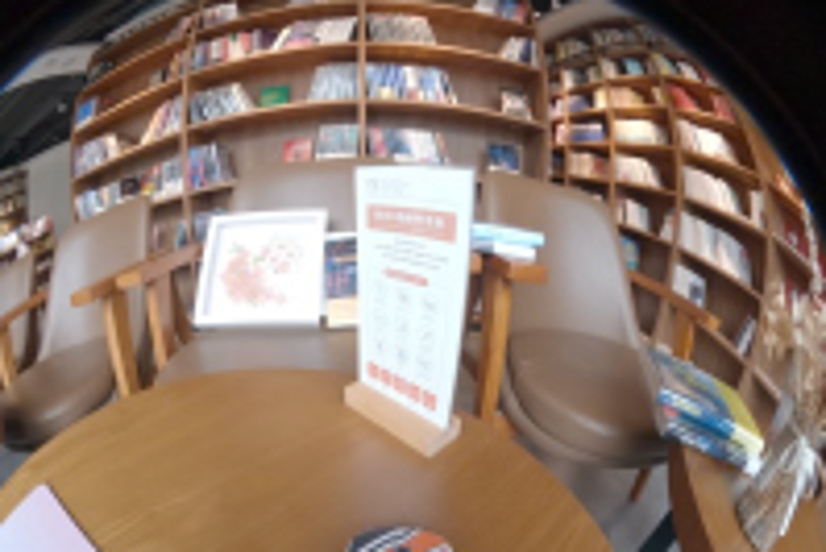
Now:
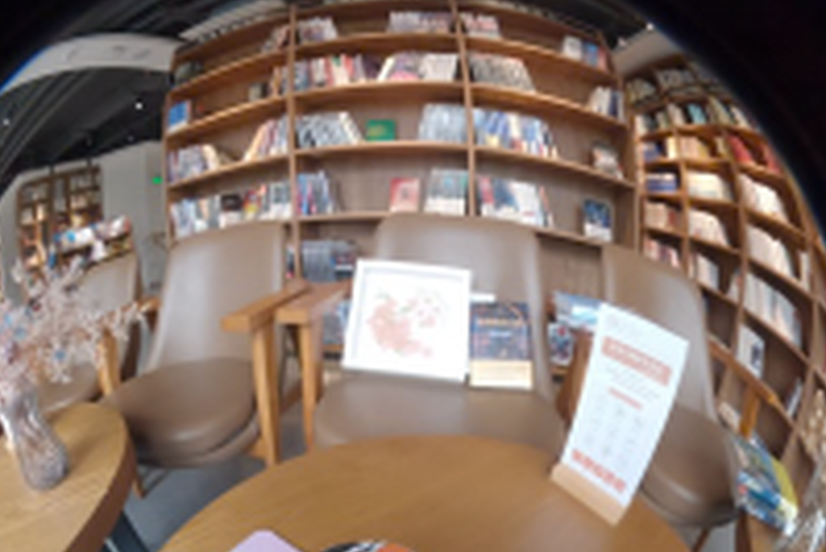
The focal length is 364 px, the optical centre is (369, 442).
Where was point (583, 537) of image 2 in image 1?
[370, 472]
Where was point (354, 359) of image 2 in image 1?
[207, 315]
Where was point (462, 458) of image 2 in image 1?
[244, 391]
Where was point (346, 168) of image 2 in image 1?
[240, 138]
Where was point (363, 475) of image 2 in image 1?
[136, 421]
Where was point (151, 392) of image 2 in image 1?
[35, 380]
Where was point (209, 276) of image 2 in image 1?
[87, 259]
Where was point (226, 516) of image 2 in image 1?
[26, 476]
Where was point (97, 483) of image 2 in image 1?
out of view
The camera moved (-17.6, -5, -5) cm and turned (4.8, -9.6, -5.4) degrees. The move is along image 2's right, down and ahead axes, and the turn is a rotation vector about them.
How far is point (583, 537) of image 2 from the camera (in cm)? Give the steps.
In image 1: (370, 472)
Lens distortion: too large to triangulate
Depth by eye ≈ 31.7 cm
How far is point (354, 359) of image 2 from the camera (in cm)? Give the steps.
In image 1: (207, 315)
Lens distortion: too large to triangulate
Depth by eye ≈ 84.2 cm
